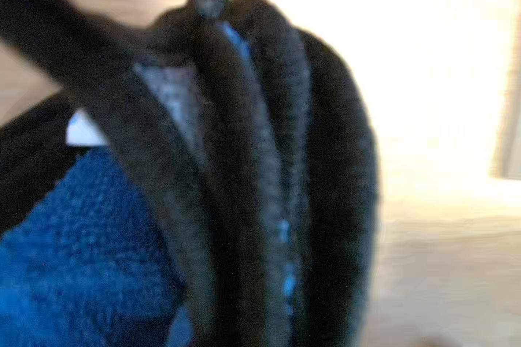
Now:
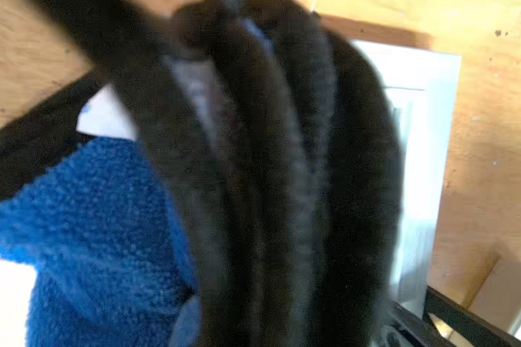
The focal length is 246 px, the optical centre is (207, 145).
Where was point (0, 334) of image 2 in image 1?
out of view
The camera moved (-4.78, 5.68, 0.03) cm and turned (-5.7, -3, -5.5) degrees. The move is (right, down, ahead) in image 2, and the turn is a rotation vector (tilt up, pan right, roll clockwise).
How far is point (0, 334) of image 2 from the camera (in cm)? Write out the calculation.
In image 1: out of view, so can't triangulate
Estimated depth: about 10.6 cm
